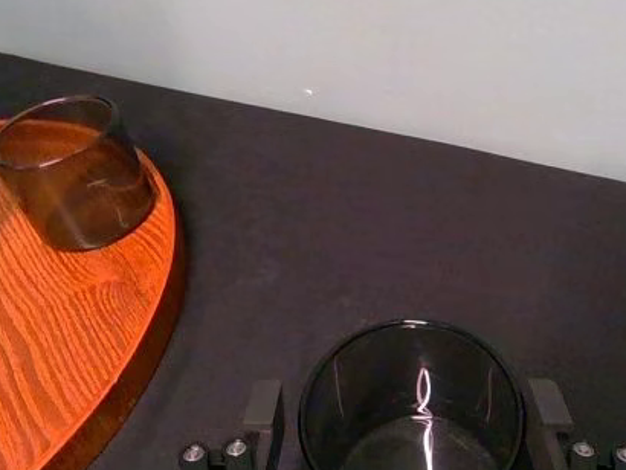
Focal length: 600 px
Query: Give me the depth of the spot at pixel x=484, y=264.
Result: 28.5cm.
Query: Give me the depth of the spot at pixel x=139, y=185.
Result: 34.3cm.
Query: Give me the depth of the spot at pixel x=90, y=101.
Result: 34.0cm.
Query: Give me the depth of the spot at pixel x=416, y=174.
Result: 34.7cm.
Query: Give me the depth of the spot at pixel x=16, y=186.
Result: 31.7cm.
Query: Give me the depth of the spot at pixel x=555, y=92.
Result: 31.4cm.
